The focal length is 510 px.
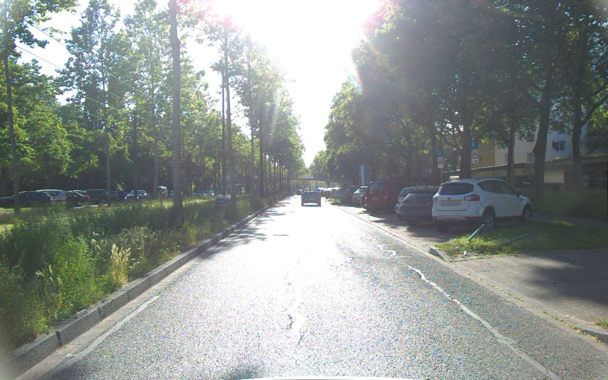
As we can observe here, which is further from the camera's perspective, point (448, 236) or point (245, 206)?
point (245, 206)

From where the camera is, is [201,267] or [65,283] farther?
[201,267]

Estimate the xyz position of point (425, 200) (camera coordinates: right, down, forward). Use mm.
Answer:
(4309, 471, 18908)

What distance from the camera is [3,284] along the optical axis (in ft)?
16.9

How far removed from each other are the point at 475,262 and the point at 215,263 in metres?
5.38

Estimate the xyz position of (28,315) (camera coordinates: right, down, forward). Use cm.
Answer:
(-267, 116, 487)

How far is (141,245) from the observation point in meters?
9.23

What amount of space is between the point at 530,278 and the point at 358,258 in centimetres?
386

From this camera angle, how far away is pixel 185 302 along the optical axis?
22.4ft

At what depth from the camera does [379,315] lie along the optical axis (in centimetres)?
631

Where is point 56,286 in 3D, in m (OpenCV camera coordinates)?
(-3.01, 1.13, 6.08)

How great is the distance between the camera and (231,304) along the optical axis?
679cm

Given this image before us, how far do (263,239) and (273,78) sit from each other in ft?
81.6

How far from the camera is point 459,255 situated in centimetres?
1151

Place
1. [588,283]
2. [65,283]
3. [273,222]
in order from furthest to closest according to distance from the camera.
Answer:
[273,222], [588,283], [65,283]

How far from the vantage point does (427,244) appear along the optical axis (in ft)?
44.6

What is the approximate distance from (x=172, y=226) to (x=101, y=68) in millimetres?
28439

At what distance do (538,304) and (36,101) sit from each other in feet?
191

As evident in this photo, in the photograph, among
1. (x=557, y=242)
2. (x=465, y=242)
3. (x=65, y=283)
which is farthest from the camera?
(x=465, y=242)

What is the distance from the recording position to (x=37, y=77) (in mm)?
52703

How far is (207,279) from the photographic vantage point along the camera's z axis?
859 cm

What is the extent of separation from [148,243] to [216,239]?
13.4 ft

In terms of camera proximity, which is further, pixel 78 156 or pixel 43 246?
pixel 78 156
